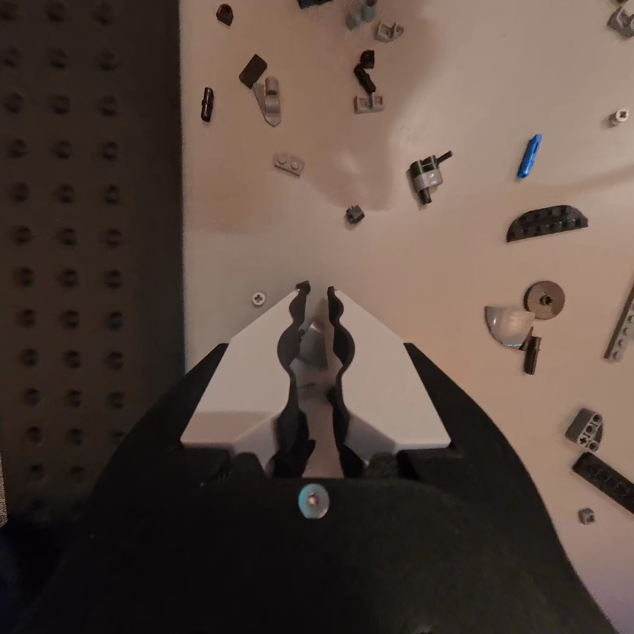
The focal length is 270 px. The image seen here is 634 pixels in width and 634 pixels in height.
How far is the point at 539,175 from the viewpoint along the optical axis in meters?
0.162

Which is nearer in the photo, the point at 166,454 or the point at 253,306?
the point at 166,454

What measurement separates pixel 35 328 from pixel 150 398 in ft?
0.227

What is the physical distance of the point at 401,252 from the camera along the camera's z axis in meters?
0.164

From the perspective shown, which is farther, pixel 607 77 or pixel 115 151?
pixel 607 77

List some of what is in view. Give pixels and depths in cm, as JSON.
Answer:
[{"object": "round disc", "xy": [544, 300], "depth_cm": 16.3}, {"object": "black half-round plate", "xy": [547, 223], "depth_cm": 16.1}, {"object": "dark dotted floor", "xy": [86, 240], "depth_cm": 13.8}, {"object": "blue pin", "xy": [530, 156], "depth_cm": 15.6}]

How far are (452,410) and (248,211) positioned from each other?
0.483 feet

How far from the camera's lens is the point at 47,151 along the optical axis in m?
0.135

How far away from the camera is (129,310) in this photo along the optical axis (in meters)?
0.142

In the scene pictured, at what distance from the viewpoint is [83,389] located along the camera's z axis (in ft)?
0.471

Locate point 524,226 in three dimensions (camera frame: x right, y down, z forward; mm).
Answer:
(126, -55, 161)

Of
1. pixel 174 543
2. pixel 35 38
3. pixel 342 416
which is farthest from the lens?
pixel 35 38

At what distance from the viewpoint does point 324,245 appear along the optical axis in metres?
0.162

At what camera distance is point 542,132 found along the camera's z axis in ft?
0.525

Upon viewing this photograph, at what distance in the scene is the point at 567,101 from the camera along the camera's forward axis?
0.521 ft

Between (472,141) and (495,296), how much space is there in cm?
9.5

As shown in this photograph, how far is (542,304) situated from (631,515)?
0.157 m

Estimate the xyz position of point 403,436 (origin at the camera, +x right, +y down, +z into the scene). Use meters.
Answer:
(0.021, 0.029, 0.065)
